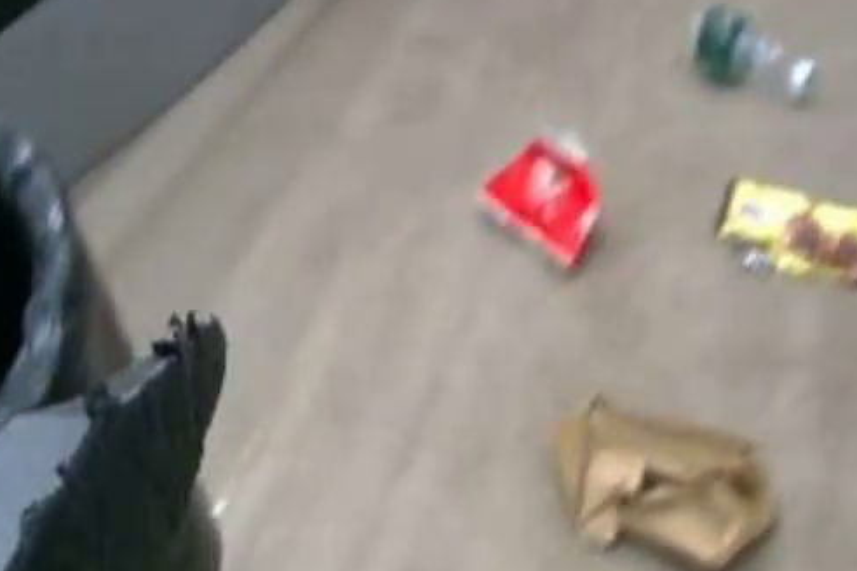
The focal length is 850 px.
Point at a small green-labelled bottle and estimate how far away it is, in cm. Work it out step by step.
Position in the image: (734, 53)
Edge pixels: (692, 34), (815, 83)
Size in pixels = sqrt((815 - 692)^2 + (83 - 34)^2) = 132 px
Physical size ≈ 15.9 cm
Depth = focal length * physical size / size in pixels = 850 * 15.9 / 132 = 102.4 cm
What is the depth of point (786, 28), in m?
1.156
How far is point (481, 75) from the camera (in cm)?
121.3
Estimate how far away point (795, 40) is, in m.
1.131
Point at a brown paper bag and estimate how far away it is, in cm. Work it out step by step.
Position in the image: (681, 488)
Edge pixels: (558, 459), (774, 522)
Size in pixels = sqrt((774 - 558)^2 + (522 - 459)^2) = 225 px
Physical size ≈ 17.2 cm
Depth = focal length * physical size / size in pixels = 850 * 17.2 / 225 = 65.0 cm
